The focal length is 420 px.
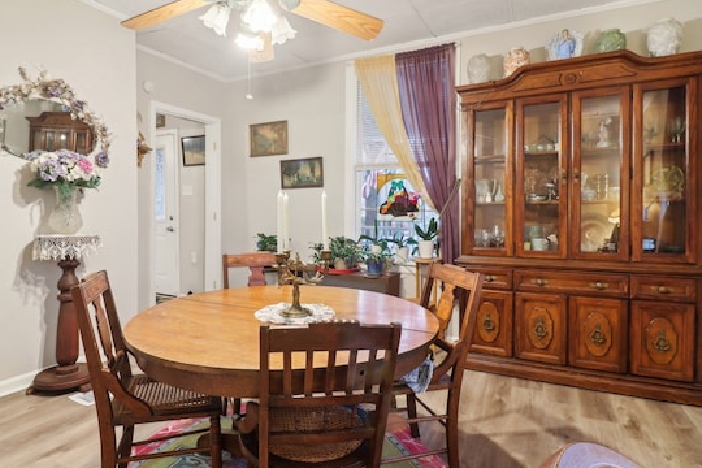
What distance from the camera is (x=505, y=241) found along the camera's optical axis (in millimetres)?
3273

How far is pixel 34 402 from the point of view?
2490 mm

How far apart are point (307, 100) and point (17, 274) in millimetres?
2969

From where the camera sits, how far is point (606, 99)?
3.01 m

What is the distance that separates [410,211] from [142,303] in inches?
107

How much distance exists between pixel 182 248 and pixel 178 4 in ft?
12.4

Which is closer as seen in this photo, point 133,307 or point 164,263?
point 133,307

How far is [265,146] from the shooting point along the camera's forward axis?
4620mm

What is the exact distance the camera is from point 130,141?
3315mm

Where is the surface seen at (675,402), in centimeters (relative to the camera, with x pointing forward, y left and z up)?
(275, -202, -105)

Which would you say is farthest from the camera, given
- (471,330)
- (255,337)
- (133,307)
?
(133,307)

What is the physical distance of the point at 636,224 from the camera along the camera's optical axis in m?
2.91

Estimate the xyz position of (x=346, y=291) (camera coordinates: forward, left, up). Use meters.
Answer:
(2.32, 0.03, -0.32)

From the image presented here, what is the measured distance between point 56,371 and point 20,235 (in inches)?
36.3

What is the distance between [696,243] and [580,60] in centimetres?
140

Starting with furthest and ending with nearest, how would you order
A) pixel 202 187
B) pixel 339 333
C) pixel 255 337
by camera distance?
1. pixel 202 187
2. pixel 255 337
3. pixel 339 333

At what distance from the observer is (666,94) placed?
2.90 m

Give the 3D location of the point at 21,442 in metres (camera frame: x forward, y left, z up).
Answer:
(2.05, 1.69, -1.07)

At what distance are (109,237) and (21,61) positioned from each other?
4.28ft

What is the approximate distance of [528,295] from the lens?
3116 millimetres

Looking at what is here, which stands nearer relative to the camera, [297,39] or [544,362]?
[544,362]

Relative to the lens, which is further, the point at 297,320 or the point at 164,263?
the point at 164,263

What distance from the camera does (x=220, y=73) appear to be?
181 inches
